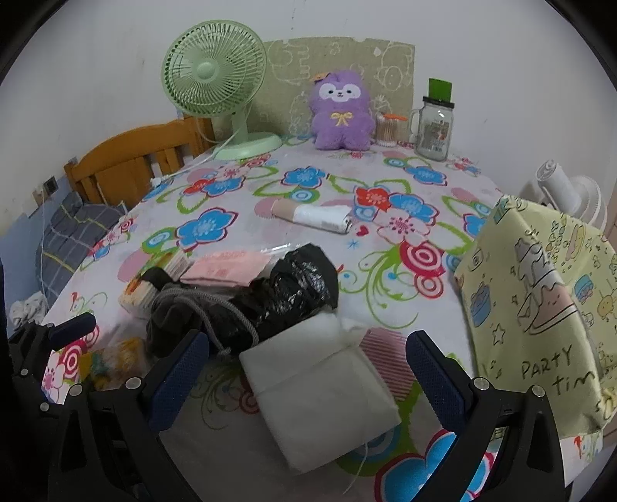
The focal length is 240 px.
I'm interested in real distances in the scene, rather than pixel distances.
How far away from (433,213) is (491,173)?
0.513m

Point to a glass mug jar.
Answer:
[434, 128]

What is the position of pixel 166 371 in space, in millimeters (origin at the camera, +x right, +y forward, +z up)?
(-52, 70, -39)

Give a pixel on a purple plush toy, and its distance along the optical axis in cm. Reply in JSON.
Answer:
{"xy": [341, 112], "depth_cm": 42.1}

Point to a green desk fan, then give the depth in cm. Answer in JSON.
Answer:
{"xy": [216, 89], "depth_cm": 33.0}

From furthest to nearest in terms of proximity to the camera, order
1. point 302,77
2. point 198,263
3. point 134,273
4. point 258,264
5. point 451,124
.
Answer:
1. point 302,77
2. point 451,124
3. point 134,273
4. point 198,263
5. point 258,264

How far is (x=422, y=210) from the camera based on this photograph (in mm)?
285

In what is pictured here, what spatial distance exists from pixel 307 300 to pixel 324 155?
1.249ft

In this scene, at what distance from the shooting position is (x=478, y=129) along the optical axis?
0.452m

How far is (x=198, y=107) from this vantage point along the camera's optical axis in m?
0.361

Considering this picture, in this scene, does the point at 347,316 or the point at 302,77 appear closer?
the point at 347,316

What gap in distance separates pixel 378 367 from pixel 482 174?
511 millimetres

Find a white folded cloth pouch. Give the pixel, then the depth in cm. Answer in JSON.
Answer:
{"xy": [320, 390], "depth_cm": 11.9}

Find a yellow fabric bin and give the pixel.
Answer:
[540,309]

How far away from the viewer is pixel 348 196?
313mm

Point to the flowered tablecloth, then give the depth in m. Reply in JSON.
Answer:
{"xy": [386, 185], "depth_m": 0.337}

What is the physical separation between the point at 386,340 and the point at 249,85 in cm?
46.6

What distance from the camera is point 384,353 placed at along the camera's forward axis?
6.15 inches

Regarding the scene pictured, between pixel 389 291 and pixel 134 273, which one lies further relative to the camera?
pixel 134 273

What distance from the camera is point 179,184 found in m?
0.406

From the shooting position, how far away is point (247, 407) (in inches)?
5.27

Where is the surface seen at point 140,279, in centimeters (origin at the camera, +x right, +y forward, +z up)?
(-15.0, 17.6, -1.3)

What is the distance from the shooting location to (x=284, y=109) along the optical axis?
540mm
